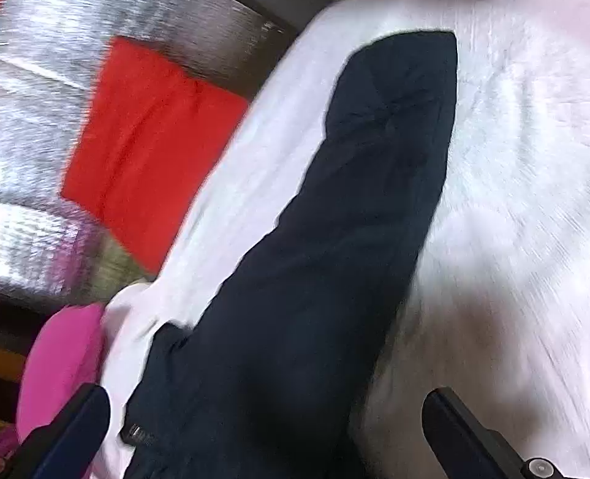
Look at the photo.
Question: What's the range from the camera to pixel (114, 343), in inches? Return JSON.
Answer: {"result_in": 23.2}

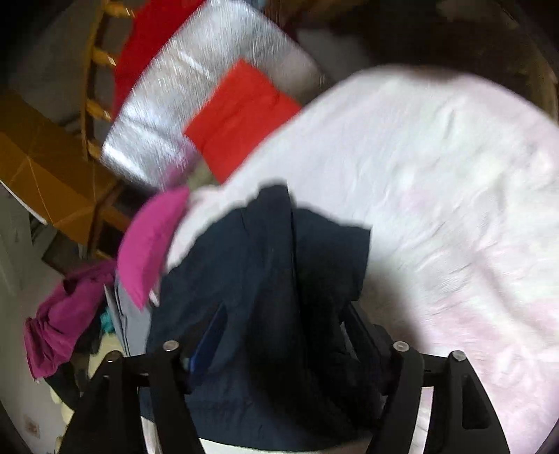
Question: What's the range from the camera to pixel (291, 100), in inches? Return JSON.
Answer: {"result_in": 22.4}

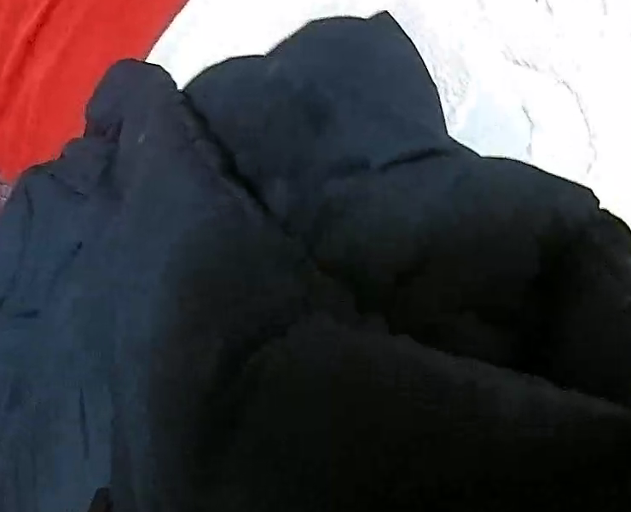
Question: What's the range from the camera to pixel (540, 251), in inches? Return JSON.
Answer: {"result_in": 4.4}

